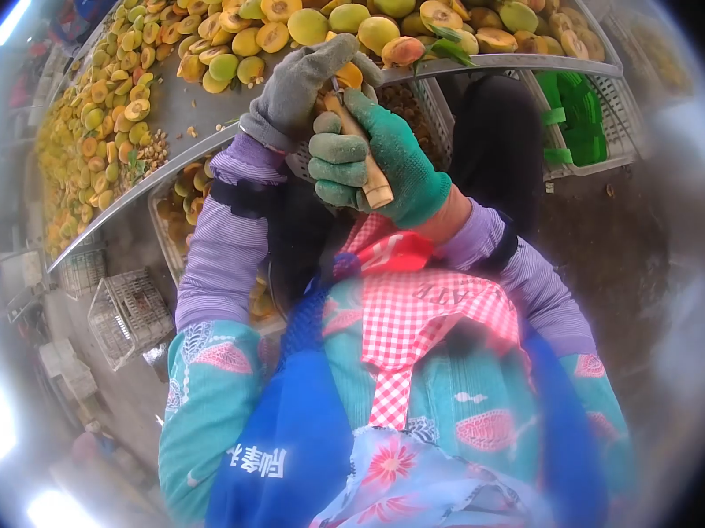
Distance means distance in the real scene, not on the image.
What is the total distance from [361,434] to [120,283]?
1334 mm

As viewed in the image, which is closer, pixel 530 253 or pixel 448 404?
pixel 448 404

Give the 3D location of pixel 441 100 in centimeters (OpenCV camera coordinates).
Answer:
(17.5, -31.3, 42.9)

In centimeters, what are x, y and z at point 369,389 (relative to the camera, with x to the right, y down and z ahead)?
(1.3, 9.2, 18.2)

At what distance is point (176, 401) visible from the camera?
16.6 cm

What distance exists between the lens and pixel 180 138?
0.43m

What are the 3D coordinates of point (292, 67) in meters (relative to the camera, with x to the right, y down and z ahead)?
(-0.049, -0.168, 0.181)

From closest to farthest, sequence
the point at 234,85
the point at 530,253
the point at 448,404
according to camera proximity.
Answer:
the point at 448,404 < the point at 530,253 < the point at 234,85

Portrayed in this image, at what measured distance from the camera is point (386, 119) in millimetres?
189

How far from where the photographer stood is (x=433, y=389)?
176mm

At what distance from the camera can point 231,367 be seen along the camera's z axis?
20.1 cm

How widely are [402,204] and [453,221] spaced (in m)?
0.05

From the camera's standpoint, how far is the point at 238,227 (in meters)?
0.26

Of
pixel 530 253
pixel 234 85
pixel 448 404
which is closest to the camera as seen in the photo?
pixel 448 404

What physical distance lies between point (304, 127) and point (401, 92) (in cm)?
60.8

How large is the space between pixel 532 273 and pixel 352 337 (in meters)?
0.19

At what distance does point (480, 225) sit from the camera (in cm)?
22.6

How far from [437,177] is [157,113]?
637 millimetres

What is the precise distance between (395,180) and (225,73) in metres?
0.40

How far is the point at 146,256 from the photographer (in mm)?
1071

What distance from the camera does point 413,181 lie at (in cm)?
20.4
